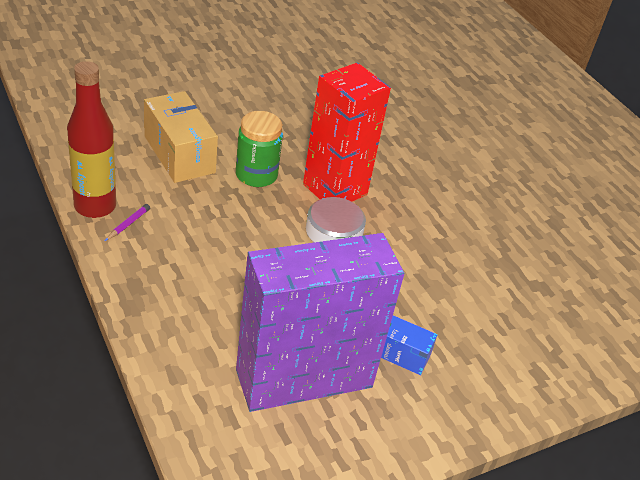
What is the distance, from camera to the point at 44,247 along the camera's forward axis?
203.6 cm

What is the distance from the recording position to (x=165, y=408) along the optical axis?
1036 mm

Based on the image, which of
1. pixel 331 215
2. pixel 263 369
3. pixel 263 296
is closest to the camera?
pixel 263 296

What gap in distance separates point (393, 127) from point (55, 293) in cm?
88.9

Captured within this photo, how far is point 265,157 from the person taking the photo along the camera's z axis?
4.264 feet

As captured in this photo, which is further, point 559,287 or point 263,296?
point 559,287

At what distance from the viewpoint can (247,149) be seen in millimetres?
1294

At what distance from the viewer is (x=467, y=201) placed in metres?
1.386

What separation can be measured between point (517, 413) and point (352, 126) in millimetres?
445

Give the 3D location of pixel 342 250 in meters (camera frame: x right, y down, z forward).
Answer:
(0.025, 0.012, 0.967)

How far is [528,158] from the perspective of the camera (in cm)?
149.0

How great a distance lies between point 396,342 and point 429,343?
0.041 meters

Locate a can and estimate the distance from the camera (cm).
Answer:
(334, 220), 126.0 cm

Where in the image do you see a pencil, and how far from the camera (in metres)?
(129, 221), 1.243 metres

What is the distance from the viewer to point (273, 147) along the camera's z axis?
1294 millimetres

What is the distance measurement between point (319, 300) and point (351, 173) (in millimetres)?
396

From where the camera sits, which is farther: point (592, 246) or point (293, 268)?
point (592, 246)

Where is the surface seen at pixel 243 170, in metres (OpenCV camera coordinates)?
(-0.115, -0.105, 1.324)

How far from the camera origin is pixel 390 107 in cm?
154.7
